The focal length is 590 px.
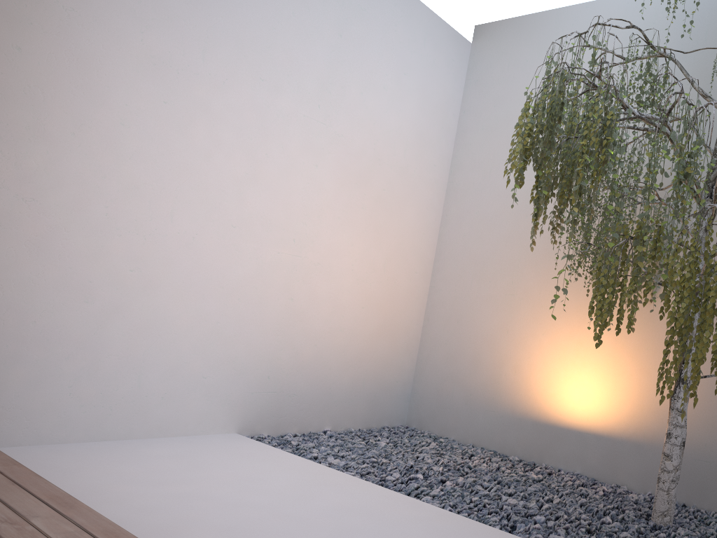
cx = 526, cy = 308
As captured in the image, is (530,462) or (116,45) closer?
(116,45)

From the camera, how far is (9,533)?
150cm

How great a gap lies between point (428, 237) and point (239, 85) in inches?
71.0

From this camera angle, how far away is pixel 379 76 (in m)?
4.17

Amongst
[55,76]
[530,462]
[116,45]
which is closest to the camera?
[55,76]

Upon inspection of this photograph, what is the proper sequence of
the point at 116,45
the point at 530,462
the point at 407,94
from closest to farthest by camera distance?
the point at 116,45 → the point at 530,462 → the point at 407,94

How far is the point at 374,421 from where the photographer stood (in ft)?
14.8

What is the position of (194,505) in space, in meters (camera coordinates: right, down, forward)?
(-1.25, 0.76, 2.26)

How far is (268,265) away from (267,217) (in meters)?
0.29

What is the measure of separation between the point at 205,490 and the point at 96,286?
1.22 meters

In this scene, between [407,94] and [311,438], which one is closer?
[311,438]

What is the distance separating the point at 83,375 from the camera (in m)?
2.86

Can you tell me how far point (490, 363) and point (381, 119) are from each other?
6.42 feet

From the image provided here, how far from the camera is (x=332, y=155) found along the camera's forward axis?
12.9 ft

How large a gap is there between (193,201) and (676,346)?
268 cm

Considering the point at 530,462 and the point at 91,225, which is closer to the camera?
the point at 91,225

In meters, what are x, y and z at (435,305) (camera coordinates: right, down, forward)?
(-0.73, -0.02, 4.80)

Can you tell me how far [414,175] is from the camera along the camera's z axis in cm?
457

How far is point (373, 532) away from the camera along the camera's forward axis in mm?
2252

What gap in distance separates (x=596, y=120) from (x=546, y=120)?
22cm

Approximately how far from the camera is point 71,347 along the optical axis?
2802 mm

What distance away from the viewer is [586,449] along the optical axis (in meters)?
3.93

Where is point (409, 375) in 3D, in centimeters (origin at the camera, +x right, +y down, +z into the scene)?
(-92, 54, 478)
